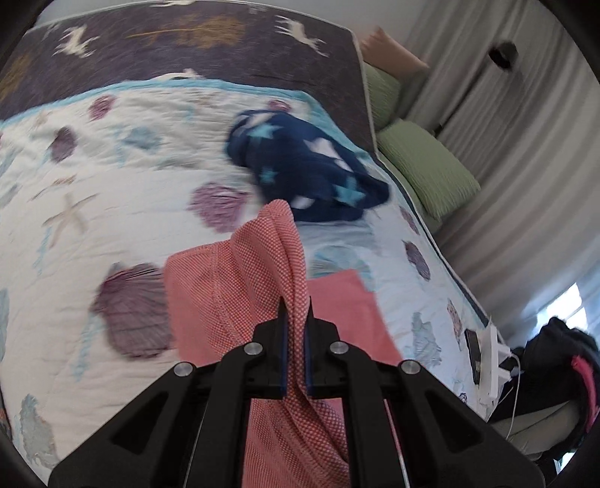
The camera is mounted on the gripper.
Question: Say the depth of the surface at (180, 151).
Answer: 486 millimeters

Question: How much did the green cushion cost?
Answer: The photo can't show that.

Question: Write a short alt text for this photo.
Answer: A black gripper holds up a pinkish-red cloth over a bed with a seashell-patterned cover.

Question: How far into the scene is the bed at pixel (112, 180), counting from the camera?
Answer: 291 millimeters

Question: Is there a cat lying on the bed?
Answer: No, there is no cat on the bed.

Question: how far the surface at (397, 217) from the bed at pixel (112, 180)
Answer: 663 millimeters

